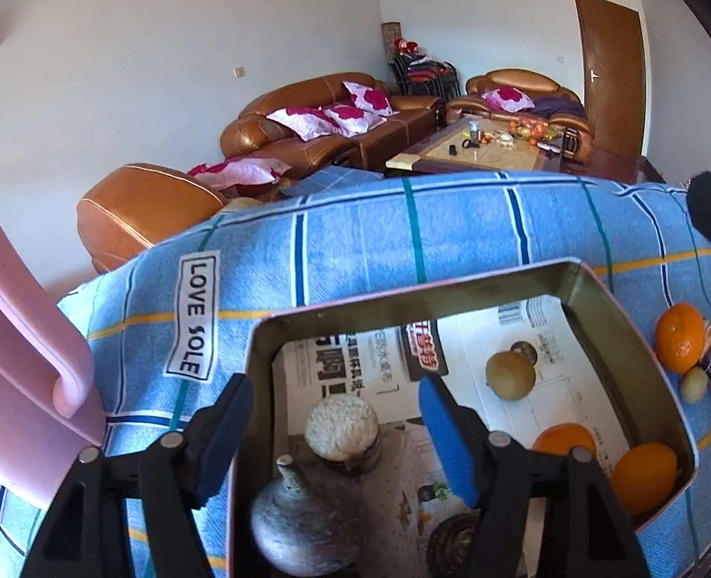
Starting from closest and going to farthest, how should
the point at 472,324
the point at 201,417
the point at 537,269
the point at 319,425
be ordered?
the point at 201,417
the point at 319,425
the point at 537,269
the point at 472,324

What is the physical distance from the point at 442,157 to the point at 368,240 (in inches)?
51.13

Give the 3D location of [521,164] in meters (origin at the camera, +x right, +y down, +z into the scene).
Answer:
(0.770, -0.571, 1.175)

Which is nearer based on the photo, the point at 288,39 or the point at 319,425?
the point at 319,425

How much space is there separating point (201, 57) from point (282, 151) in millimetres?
1115

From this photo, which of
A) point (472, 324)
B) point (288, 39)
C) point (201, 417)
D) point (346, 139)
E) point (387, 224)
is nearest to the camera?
point (201, 417)

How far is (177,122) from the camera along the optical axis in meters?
1.655

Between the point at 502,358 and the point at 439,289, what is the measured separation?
0.050 m

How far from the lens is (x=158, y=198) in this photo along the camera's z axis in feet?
2.422

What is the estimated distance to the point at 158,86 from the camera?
1.414m

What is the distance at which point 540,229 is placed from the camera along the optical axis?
0.190m

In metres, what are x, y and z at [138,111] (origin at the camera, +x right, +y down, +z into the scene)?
(-1.390, -1.194, 1.380)

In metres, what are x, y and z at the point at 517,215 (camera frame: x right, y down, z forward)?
(0.116, -0.053, 0.193)

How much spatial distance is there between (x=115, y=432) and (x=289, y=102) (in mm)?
2501

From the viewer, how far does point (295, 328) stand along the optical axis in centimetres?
16.6

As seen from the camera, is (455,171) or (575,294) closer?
(575,294)

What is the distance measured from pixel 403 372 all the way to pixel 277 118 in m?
2.202

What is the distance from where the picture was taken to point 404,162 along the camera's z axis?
1.300m

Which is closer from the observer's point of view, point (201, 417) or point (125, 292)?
point (201, 417)

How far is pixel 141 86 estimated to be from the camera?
131.6 cm

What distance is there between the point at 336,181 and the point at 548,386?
3.982ft

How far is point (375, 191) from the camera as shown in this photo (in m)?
0.216

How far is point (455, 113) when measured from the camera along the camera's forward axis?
8.573 feet
